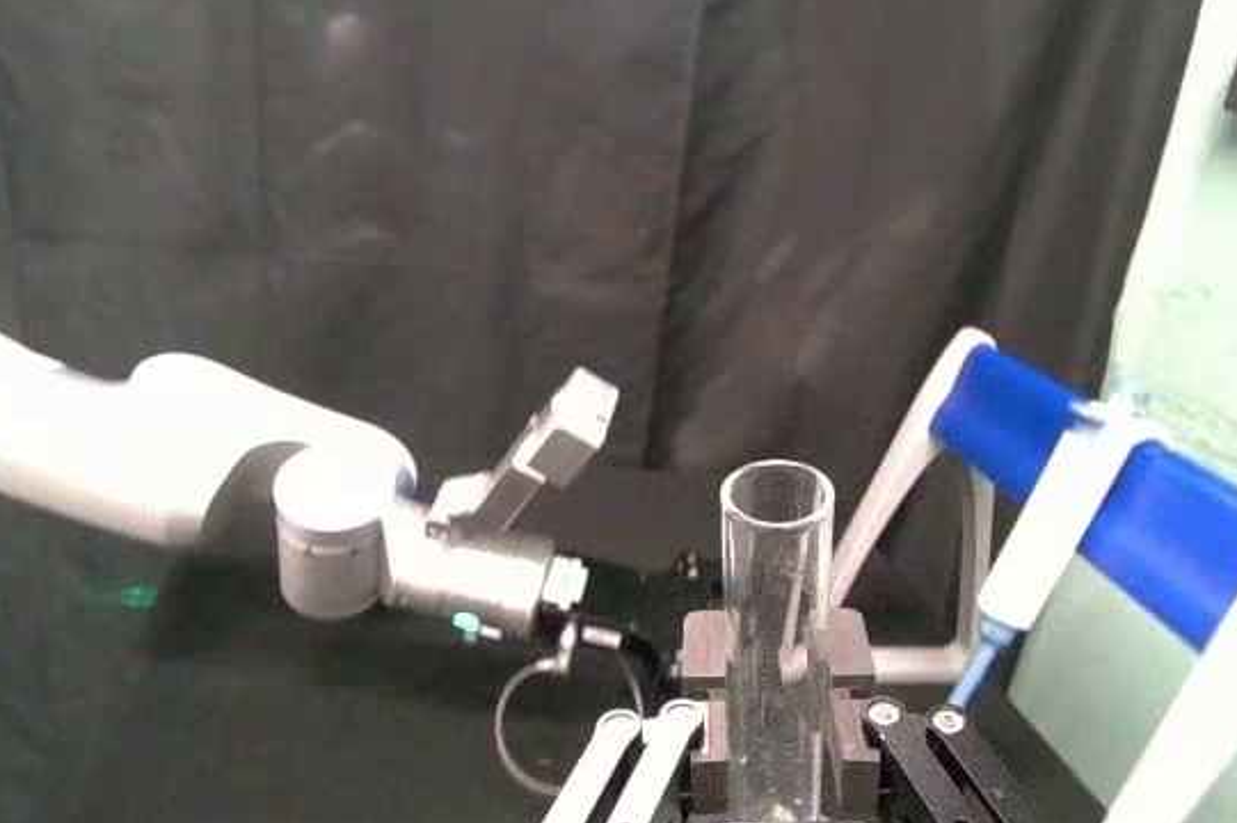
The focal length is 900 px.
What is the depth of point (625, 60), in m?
0.813
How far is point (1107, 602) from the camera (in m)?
0.985
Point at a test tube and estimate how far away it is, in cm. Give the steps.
Location: (776, 499)
Endpoints: (732, 640), (821, 640)
Span in the image = 821 - 732 = 89 px
Actual span ≈ 1.6 cm
Distance = focal length · actual span / span in the image = 900 · 1.6 / 89 = 16.2 cm
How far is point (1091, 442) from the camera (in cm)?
44.3
